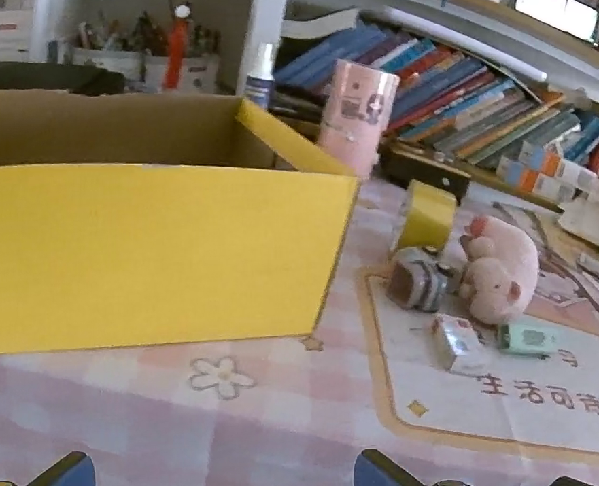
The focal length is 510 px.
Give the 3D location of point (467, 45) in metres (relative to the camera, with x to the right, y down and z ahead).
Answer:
(0.286, -0.339, 0.778)

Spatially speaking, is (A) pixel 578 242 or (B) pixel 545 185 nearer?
(A) pixel 578 242

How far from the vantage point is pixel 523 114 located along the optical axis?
0.838 metres

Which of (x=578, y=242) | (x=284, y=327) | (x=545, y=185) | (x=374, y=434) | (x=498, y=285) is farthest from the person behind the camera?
(x=545, y=185)

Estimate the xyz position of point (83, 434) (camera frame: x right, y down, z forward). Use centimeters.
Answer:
(-13.0, 11.4, 27.2)

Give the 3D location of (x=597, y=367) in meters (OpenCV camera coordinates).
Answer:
(0.296, 0.105, 0.426)

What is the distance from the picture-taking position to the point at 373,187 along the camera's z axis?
70.9cm

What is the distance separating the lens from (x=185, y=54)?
2.927ft

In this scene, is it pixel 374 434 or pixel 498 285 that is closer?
pixel 374 434

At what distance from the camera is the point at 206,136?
0.460 metres

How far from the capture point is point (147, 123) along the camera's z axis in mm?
432

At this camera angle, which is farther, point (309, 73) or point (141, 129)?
point (309, 73)

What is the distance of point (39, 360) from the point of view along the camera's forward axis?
0.855 feet

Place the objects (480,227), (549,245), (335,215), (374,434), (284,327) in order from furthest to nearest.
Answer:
(549,245) > (480,227) > (284,327) > (335,215) > (374,434)

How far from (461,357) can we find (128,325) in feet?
0.758

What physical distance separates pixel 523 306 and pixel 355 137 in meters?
0.341

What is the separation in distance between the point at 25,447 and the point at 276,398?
174 millimetres

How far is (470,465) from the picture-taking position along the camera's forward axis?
0.273 metres

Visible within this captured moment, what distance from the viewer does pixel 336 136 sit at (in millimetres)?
674

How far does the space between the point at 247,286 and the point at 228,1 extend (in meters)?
0.841

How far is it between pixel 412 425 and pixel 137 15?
0.985 m

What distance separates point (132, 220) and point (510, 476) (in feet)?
0.885

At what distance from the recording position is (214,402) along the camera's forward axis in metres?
0.268
